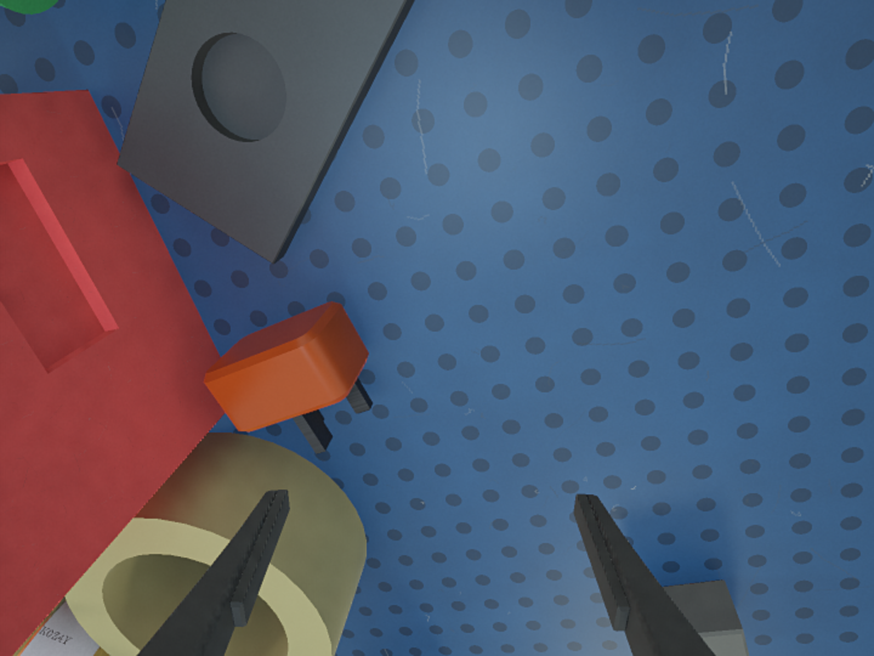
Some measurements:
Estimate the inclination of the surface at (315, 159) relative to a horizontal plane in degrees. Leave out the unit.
1
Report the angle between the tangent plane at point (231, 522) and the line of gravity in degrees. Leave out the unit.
0
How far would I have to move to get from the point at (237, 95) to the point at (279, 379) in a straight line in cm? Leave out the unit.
8.6
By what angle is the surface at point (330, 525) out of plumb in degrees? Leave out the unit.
0
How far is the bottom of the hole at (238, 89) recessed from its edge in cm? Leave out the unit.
0.6
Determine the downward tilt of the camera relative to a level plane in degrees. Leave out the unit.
62
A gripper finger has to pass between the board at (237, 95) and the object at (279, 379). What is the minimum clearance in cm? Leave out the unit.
2.0
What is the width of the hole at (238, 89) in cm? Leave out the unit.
2.9
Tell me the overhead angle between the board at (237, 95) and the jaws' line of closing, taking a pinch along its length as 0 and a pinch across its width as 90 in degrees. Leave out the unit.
58
